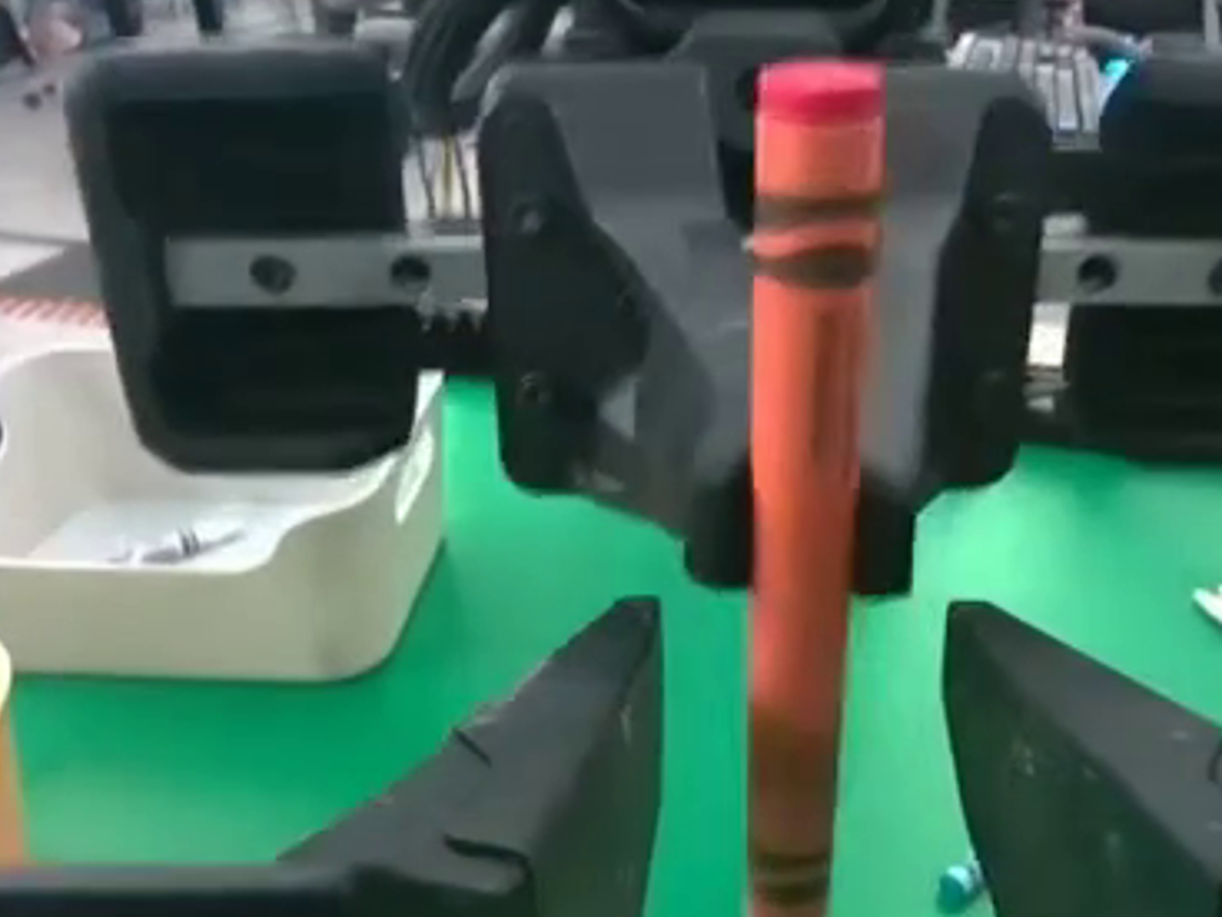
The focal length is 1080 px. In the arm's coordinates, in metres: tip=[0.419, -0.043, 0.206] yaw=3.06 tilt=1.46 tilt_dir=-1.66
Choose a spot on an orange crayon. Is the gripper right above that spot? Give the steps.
Orange crayon: pixel (821, 98)
Spot straight below the gripper: (809, 646)
Gap right in the picture ≈ -0.005 m
Gap up in the picture ≈ -0.013 m (as if seen from straight overhead; perspective puts the point's pixel above the landing spot)
Picture right, in the arm's axes = (cos(yaw), sin(yaw)) = (cos(3.06), sin(3.06)) = (-0.997, 0.082)
Picture up, in the arm's axes = (-sin(yaw), cos(yaw)) = (-0.082, -0.997)
Move = gap right × picture right + gap up × picture up = -0.005 × (-0.997, 0.082) + (-0.013) × (-0.082, -0.997) = (0.006, 0.013) m
Goal = tip + move = (0.419, -0.043) + (0.006, 0.013) = (0.425, -0.030) m
Length of the move = √(0.006² + 0.013²) = 0.014 m
Lined up (within 0.02 m)? 0.014 < 0.02, so yes
